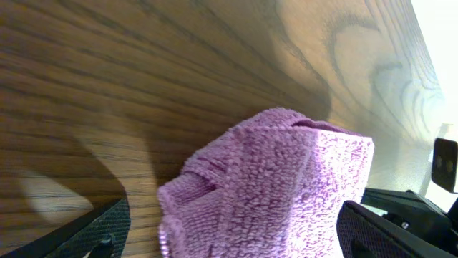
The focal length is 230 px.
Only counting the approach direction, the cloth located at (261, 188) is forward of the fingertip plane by 0.6 centimeters.
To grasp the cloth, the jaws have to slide right.
